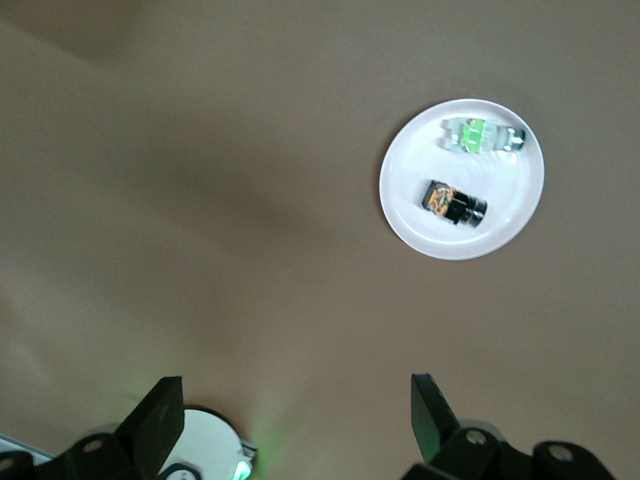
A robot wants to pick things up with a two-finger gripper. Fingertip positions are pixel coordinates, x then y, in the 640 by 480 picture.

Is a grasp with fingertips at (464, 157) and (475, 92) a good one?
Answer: Yes

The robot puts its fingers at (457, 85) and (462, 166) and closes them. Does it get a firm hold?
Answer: Yes

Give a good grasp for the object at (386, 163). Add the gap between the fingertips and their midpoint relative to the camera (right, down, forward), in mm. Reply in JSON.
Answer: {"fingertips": [[472, 164], [515, 104]], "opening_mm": 76, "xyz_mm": [191, -119, 430]}

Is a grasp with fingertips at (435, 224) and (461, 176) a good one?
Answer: Yes

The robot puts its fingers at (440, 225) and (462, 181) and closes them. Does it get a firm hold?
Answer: Yes

